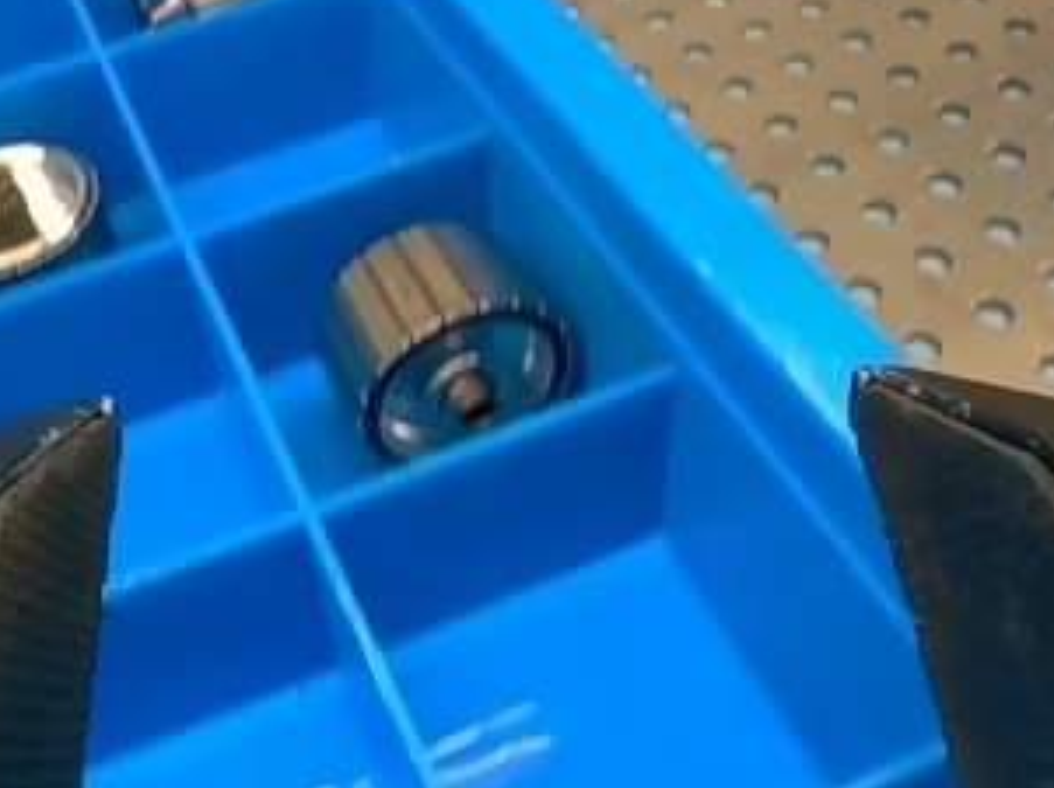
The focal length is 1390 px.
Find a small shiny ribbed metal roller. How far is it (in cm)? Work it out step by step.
Pixel: (442, 344)
Edges: (341, 377), (532, 290)
Span in the image = sqrt((532 - 341)^2 + (377 - 290)^2) = 210 px
Actual span ≈ 3.2 cm
Depth = focal length * actual span / span in the image = 1390 * 3.2 / 210 = 21.2 cm
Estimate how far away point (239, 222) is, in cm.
22.3
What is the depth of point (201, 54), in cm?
26.9
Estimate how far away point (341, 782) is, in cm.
18.5
